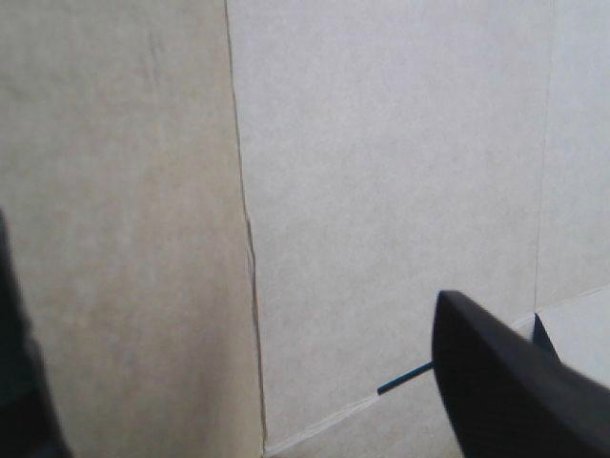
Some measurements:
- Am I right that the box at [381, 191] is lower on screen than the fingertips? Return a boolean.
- False
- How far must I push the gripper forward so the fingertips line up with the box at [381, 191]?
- 9 centimetres
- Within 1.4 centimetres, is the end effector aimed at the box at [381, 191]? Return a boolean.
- False
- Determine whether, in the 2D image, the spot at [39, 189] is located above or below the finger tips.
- Above
